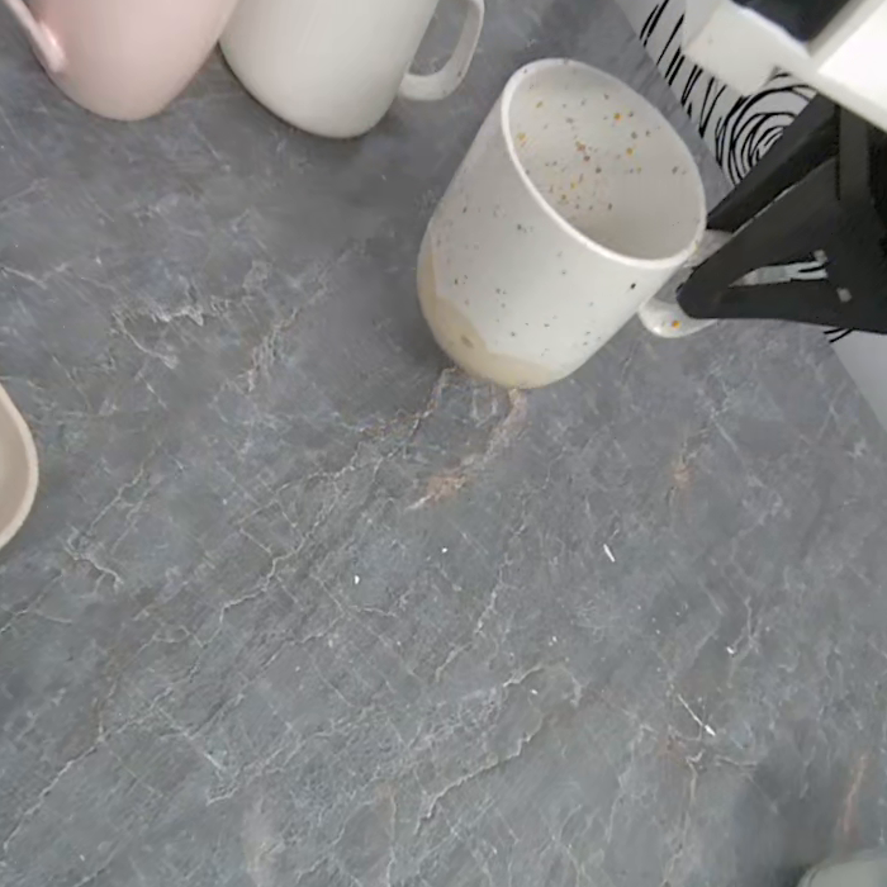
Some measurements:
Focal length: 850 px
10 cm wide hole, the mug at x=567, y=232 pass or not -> Yes
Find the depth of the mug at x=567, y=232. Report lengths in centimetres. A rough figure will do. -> Approx. 30 cm
